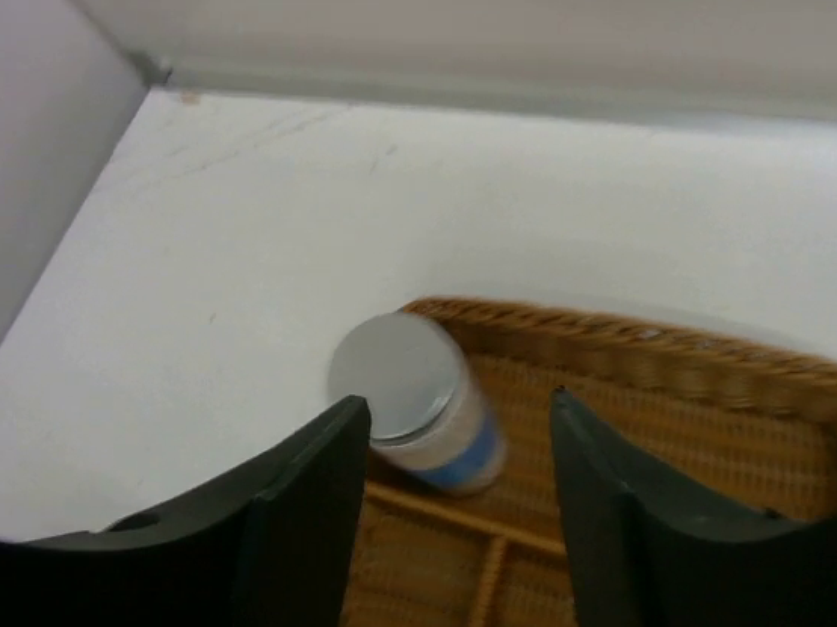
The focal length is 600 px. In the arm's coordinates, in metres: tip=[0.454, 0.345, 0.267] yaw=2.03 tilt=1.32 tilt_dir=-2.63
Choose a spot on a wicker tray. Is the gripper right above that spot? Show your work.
Wicker tray: pixel (457, 597)
Spot straight below the gripper: (555, 528)
Error right in the picture ~ -0.060 m
Error up in the picture ~ -0.038 m
Picture right, in the arm's axes = (cos(yaw), sin(yaw)) = (cos(2.03), sin(2.03)) = (-0.443, 0.896)
Picture up, in the arm's axes = (-sin(yaw), cos(yaw)) = (-0.896, -0.443)
Move = error right * picture right + error up * picture up = -0.060 * (-0.443, 0.896) + (-0.038) * (-0.896, -0.443) = (0.061, -0.037) m
Target = tip + move = (0.454, 0.345) + (0.061, -0.037) = (0.515, 0.308) m
Distance to move = sqrt(0.061**2 + (-0.037)**2) = 0.071 m
Lined up (within 0.02 m)? 0.071 >= 0.02, so no
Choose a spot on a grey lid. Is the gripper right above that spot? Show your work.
Grey lid: pixel (396, 361)
Spot straight below the gripper: (555, 528)
Error right in the picture ~ -0.049 m
Error up in the picture ~ 0.051 m
Picture right, in the arm's axes = (cos(yaw), sin(yaw)) = (cos(2.03), sin(2.03)) = (-0.443, 0.896)
Picture up, in the arm's axes = (-sin(yaw), cos(yaw)) = (-0.896, -0.443)
Move = error right * picture right + error up * picture up = -0.049 * (-0.443, 0.896) + 0.051 * (-0.896, -0.443) = (-0.024, -0.066) m
Target = tip + move = (0.454, 0.345) + (-0.024, -0.066) = (0.430, 0.279) m
Distance to move = sqrt((-0.024)**2 + (-0.066)**2) = 0.070 m
Lined up (within 0.02 m)? 0.070 >= 0.02, so no
